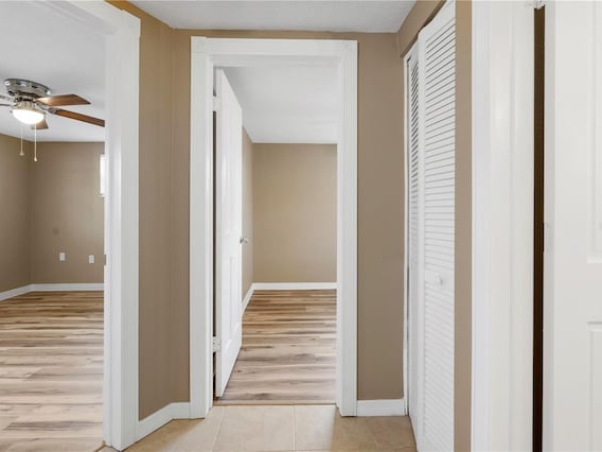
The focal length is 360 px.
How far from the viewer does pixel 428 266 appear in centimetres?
167

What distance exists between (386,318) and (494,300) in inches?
40.1

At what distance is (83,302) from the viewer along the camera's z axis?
15.6 feet

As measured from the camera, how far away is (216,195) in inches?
87.9

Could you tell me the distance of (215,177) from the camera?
2226 millimetres

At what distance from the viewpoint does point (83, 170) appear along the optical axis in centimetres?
545

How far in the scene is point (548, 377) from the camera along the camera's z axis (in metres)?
1.14

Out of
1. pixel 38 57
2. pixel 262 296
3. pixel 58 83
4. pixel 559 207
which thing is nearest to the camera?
pixel 559 207

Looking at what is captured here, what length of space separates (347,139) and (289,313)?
2719 millimetres

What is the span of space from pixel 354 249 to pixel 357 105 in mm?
830

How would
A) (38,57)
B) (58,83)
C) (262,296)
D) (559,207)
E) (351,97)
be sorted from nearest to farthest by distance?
(559,207) → (351,97) → (38,57) → (58,83) → (262,296)

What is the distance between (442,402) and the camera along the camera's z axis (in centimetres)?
153

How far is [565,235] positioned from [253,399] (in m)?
1.91

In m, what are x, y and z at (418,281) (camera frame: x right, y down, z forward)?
(0.60, 0.29, 1.86)

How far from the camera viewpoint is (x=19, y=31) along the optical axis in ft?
7.10

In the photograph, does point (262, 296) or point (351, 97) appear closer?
point (351, 97)

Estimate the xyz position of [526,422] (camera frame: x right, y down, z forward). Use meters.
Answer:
(0.72, 0.63, 1.15)

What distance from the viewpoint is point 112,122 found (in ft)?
5.75

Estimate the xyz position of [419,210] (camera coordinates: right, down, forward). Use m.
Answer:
(0.58, -0.08, 1.78)

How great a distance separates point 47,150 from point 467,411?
633 centimetres

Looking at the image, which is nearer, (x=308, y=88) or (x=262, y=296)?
(x=308, y=88)

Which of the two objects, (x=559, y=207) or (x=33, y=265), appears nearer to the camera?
(x=559, y=207)

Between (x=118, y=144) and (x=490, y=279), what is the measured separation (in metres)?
1.70
